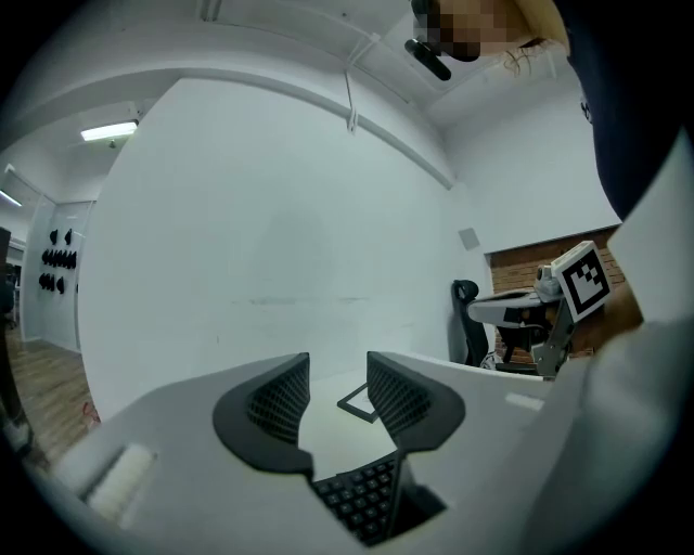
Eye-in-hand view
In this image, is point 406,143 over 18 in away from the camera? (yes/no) yes
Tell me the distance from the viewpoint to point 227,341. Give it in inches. Looking through the camera, point 227,341 is about 16.1 in away.
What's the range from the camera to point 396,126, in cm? The z-distance from the camera to point 396,126 is 102.6 cm.
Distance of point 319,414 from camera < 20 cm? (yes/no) no
